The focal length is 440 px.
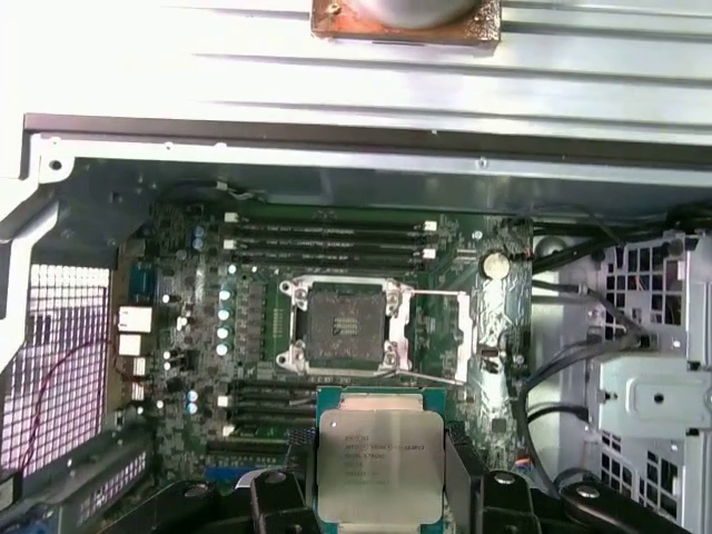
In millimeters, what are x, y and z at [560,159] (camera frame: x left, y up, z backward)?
(-91, 50, -194)

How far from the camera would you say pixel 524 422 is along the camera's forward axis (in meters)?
0.332

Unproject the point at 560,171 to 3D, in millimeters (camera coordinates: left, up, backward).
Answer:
(-91, 44, -195)

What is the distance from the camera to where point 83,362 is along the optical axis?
275mm

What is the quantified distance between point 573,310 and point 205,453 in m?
0.312

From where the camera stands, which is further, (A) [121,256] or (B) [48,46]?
(B) [48,46]

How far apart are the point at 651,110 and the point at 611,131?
1.57 inches

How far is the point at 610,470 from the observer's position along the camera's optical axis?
1.094 feet

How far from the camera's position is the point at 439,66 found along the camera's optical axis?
37.2cm

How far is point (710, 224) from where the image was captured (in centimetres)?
26.8

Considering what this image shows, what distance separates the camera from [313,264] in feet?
1.113

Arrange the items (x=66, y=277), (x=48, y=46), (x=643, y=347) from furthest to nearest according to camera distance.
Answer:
(x=48, y=46) > (x=643, y=347) > (x=66, y=277)

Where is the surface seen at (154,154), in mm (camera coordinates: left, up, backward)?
(88, 52, -193)

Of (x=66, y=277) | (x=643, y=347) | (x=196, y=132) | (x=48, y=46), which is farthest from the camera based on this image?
(x=48, y=46)

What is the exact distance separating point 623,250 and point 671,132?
0.132 meters

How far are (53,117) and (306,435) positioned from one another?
17.4cm

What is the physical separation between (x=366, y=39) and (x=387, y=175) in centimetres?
19.6

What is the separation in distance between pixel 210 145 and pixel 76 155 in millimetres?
60

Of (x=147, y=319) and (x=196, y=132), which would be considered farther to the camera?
(x=147, y=319)

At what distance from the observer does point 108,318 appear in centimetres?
30.2

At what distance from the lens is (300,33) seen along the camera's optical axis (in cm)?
37.0

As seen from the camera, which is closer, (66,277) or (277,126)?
(277,126)

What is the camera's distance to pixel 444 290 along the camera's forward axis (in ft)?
1.120
